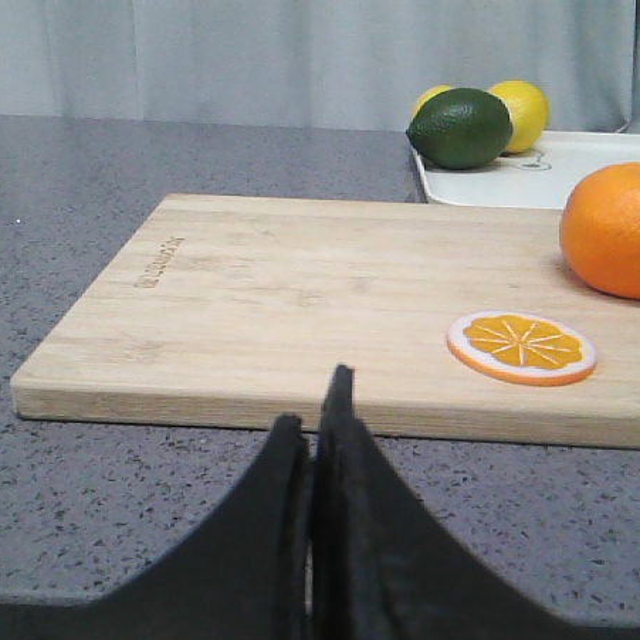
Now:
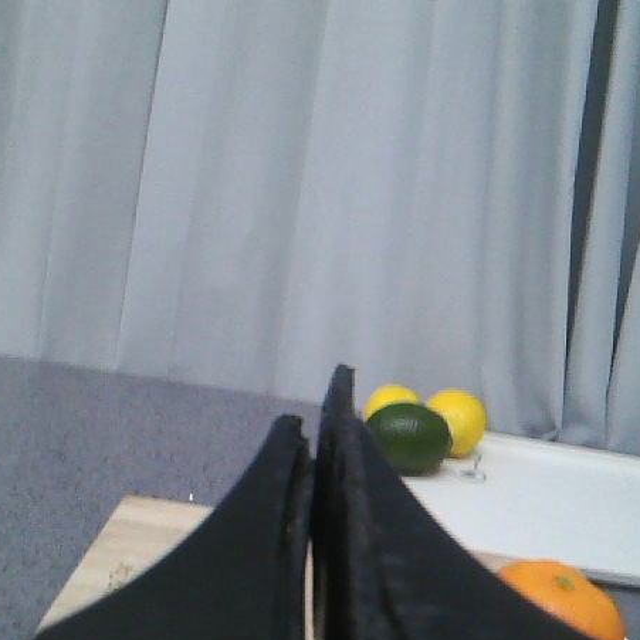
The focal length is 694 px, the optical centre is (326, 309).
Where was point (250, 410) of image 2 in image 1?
[289, 140]
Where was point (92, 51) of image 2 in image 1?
out of view
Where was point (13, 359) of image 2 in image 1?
[34, 118]
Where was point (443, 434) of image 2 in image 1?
[503, 119]
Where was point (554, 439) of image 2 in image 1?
[623, 131]
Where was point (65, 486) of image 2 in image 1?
[106, 200]
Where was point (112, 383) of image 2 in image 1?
[140, 128]
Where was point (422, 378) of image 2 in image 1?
[472, 84]
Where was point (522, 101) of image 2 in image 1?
out of view
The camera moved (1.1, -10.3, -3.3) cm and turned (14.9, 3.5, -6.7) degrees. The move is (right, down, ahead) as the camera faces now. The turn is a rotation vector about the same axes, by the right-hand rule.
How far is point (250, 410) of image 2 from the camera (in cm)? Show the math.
Match in image 1: (289, 140)
Lens distortion: small
Without the rotation = (289, 140) rotated by (-14.9, -3.5, 6.7) degrees = (257, 318)
Shift in y = 318 − 410 = -92 px
Pixels from centre = 318 − 309 = 9 px
Depth = (focal length × move down − pixels from centre × move ahead) / shift = (694 × (-10.3) − 9 × (-3.3)) / (-92) = (-7148.2 − (-29.7)) / (-92) = -7118.5 / (-92) = 77.4 cm
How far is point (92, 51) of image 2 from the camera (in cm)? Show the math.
Match in image 1: out of view, so can't triangulate
Estimated depth ≈ 75.7 cm
